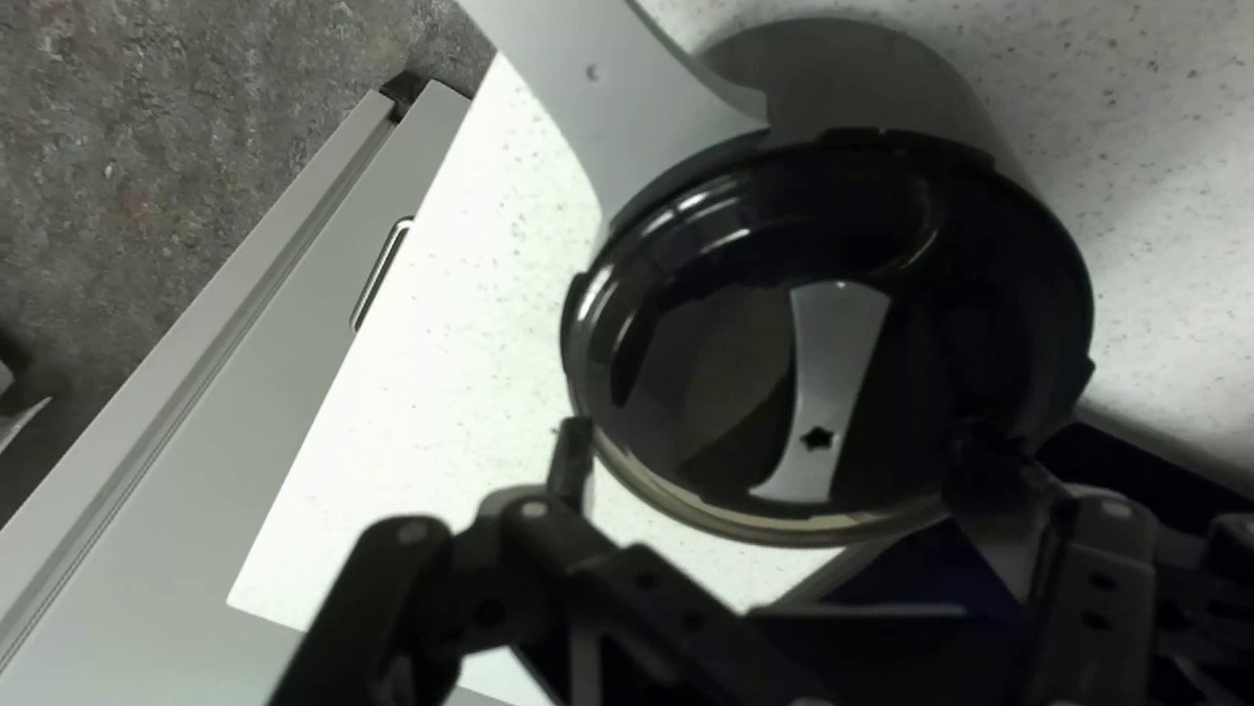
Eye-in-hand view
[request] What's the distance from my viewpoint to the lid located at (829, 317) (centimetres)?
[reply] Somewhere near 13.0 cm.
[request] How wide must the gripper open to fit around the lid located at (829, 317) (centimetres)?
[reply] Around 10.1 cm, I'd say.
